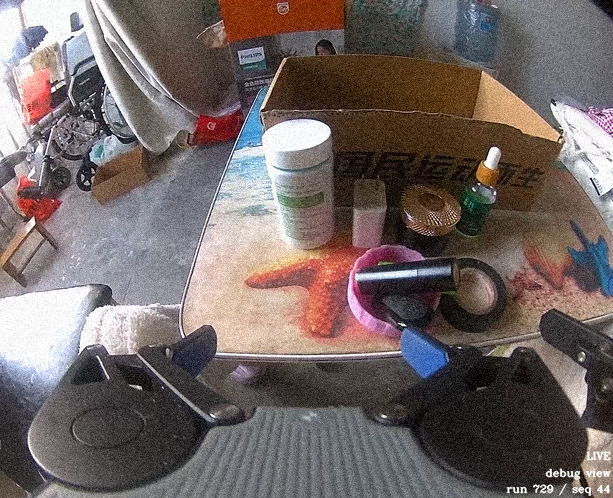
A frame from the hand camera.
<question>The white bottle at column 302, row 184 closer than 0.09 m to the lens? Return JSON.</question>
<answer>{"estimate": false}</answer>
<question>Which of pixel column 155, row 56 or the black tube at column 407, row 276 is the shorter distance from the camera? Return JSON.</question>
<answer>{"estimate": "black tube at column 407, row 276"}</answer>
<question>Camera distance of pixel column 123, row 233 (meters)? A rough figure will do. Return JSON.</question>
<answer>{"estimate_m": 1.01}</answer>
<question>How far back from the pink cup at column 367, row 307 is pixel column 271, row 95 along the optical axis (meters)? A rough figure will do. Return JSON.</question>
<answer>{"estimate_m": 0.03}</answer>
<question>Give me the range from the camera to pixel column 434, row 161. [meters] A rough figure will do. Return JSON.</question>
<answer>{"estimate_m": 0.24}</answer>
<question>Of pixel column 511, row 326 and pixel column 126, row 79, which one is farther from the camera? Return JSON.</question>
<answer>{"estimate": "pixel column 126, row 79"}</answer>
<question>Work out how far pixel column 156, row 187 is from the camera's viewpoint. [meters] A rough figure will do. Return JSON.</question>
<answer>{"estimate_m": 1.16}</answer>
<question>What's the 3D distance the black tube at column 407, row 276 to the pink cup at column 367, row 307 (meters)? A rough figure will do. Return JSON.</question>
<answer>{"estimate_m": 0.04}</answer>
